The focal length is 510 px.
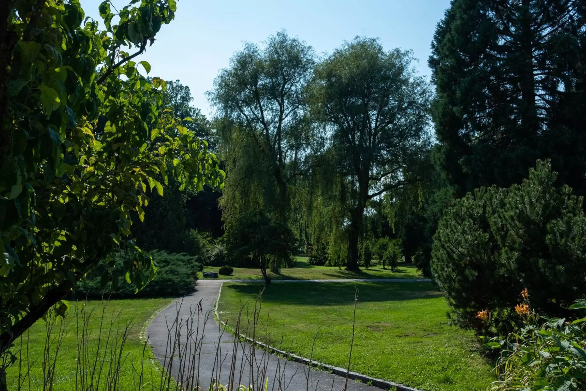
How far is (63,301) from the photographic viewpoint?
370cm

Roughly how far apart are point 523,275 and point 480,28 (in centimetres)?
1177

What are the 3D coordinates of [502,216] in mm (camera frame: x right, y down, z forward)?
(3398, 340, 8211)

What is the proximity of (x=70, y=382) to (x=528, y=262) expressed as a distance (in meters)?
6.96

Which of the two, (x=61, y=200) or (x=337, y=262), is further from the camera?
(x=337, y=262)

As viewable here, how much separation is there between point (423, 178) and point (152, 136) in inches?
1010

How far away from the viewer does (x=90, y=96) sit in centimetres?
283

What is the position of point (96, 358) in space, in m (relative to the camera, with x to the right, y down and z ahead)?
(-1.36, 1.13, 3.51)

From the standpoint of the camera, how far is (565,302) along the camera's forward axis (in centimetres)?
742

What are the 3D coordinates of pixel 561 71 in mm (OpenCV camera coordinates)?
(8439, -3882, 15898)

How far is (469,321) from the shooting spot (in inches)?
341

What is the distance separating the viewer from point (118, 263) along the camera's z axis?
3.62 metres

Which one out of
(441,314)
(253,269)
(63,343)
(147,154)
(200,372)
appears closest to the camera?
(147,154)

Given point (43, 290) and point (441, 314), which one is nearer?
point (43, 290)

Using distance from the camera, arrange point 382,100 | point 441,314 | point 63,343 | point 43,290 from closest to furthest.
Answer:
1. point 43,290
2. point 63,343
3. point 441,314
4. point 382,100

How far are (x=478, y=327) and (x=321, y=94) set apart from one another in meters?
21.7

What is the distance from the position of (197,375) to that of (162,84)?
230 cm

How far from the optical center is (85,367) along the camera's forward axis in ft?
13.0

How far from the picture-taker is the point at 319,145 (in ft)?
93.8

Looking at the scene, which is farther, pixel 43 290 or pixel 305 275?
pixel 305 275

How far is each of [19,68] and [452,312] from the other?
28.9 feet

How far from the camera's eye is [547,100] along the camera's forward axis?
16.6 m

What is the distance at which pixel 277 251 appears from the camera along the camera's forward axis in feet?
78.1
